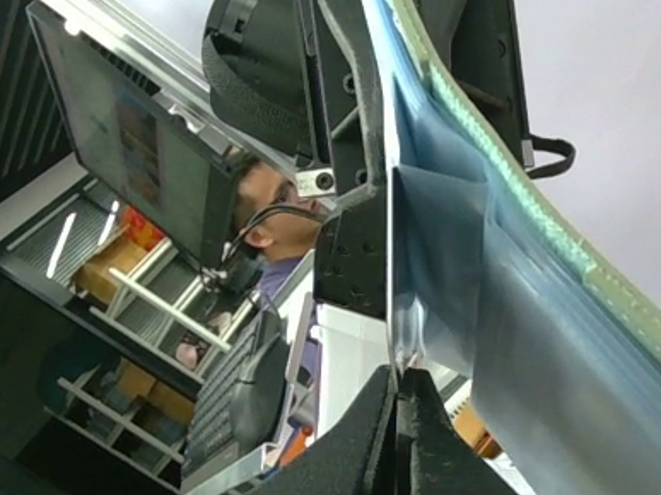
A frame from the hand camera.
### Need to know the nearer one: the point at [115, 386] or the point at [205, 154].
the point at [205, 154]

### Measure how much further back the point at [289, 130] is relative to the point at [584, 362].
8.9 inches

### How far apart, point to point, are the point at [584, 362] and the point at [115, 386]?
190.0 inches

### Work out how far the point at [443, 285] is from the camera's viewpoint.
5.7 inches

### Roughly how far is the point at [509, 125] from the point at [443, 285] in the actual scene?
3.8 inches

